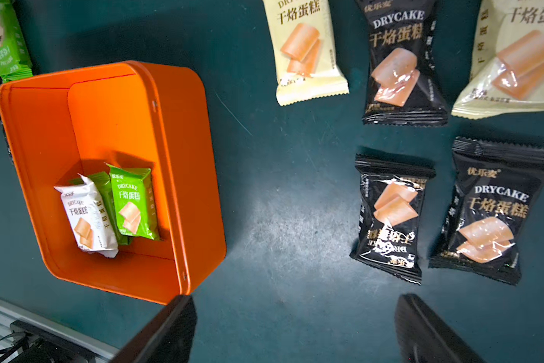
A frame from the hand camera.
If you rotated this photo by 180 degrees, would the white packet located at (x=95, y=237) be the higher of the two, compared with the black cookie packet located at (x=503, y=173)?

yes

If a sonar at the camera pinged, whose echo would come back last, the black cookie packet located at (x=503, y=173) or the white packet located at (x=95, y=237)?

the white packet

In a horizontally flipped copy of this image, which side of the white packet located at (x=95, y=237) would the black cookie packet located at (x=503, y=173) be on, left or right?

left

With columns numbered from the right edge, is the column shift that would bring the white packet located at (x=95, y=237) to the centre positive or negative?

negative

